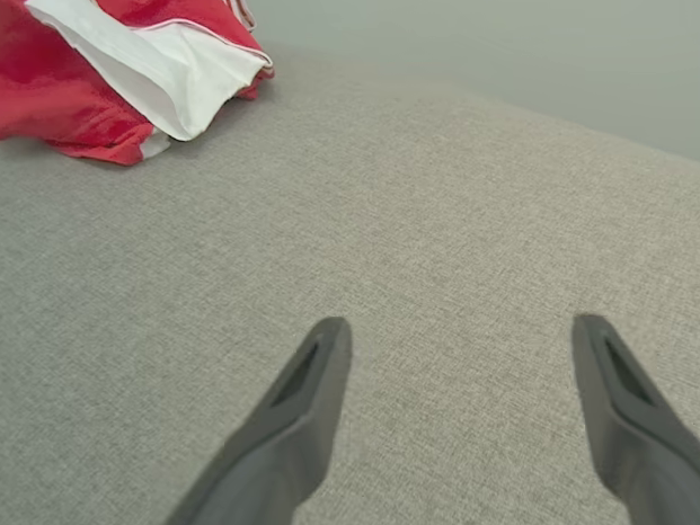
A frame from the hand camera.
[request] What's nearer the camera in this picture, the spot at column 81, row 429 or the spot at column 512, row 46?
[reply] the spot at column 81, row 429
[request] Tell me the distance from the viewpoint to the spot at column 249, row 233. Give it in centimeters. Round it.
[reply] 31 centimetres
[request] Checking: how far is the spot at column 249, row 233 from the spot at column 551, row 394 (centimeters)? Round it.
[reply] 18 centimetres
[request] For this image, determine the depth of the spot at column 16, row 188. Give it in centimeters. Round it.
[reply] 37 centimetres
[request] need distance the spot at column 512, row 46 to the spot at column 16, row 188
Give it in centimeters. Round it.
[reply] 61 centimetres
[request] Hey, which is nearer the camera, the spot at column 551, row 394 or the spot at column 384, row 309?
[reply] the spot at column 551, row 394
